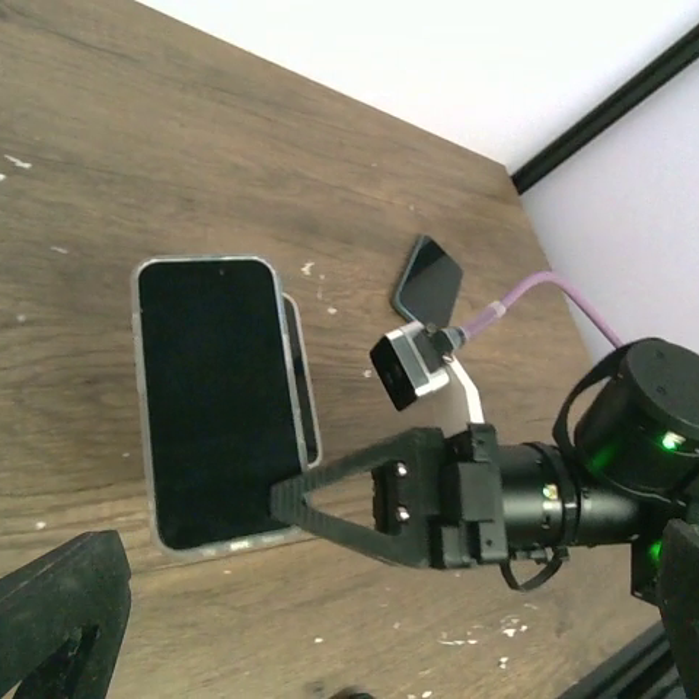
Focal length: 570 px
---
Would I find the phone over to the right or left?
Left

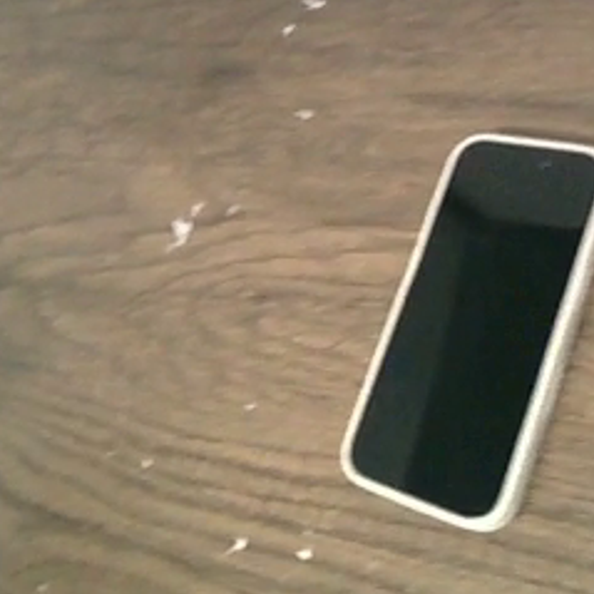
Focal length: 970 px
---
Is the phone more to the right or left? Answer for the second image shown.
Right

